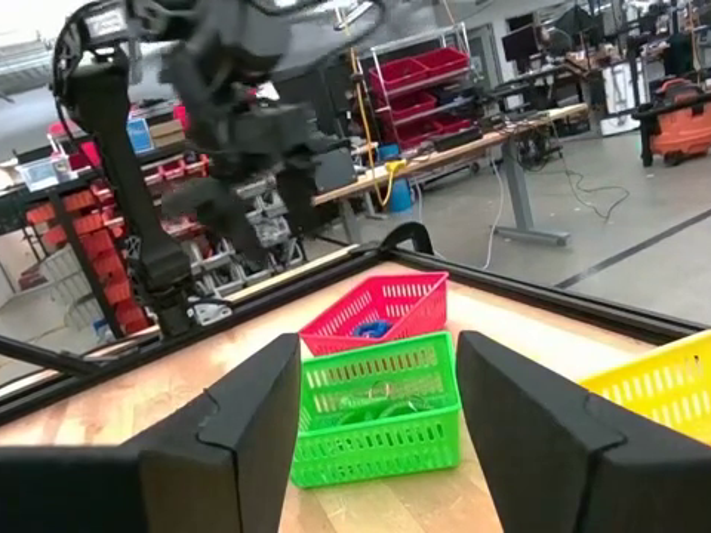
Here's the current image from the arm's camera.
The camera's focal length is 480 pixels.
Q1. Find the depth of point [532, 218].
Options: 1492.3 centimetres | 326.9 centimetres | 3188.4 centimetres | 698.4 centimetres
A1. 326.9 centimetres

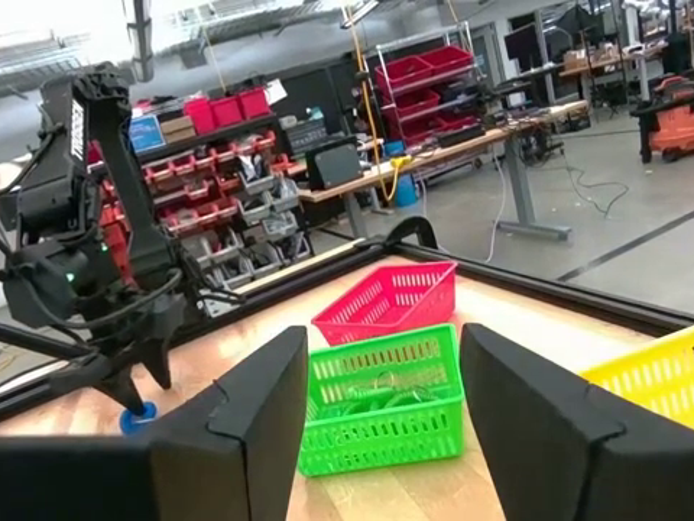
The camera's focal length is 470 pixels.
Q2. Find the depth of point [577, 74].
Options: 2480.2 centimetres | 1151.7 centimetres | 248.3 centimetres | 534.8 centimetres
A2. 534.8 centimetres

